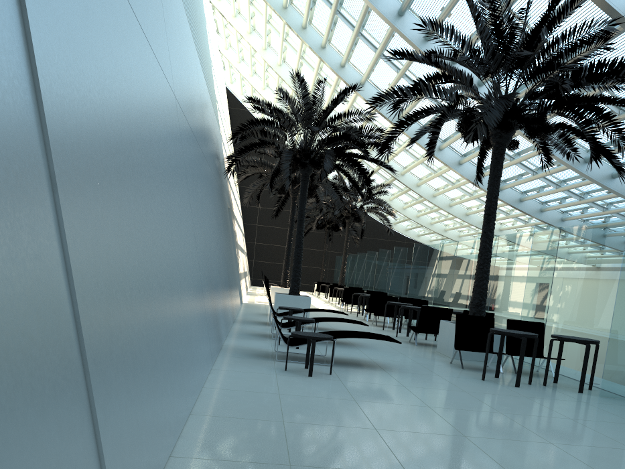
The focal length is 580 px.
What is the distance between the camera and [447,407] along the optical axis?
622cm

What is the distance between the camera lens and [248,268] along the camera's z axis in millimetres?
41038

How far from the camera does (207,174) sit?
37.5 ft

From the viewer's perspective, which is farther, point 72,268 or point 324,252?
point 324,252

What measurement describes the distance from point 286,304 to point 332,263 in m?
25.6

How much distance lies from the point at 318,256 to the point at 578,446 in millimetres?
36665

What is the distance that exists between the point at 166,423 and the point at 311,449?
1.10 meters

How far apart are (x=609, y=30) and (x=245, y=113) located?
108 ft

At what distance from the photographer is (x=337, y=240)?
41.8m

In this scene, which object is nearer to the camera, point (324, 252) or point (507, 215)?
point (507, 215)

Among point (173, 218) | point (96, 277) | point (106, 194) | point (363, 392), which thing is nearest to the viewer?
point (96, 277)

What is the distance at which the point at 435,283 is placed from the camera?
16.6m

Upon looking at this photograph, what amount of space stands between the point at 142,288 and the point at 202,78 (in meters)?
11.2

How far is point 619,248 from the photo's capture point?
911cm

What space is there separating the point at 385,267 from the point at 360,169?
908 centimetres

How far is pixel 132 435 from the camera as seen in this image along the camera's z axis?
9.29ft

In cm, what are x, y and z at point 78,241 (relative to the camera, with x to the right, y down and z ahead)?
(-99, 3, 250)

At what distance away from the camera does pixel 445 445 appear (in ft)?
15.2

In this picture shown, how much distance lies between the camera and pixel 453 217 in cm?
3165

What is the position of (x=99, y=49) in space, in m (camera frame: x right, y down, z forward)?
(-1.20, -1.02, 3.57)

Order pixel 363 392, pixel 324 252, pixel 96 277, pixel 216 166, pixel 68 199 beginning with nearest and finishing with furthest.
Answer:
pixel 68 199 < pixel 96 277 < pixel 363 392 < pixel 216 166 < pixel 324 252

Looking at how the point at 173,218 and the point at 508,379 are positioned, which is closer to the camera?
the point at 173,218

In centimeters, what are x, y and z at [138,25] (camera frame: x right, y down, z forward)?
(-144, -169, 526)
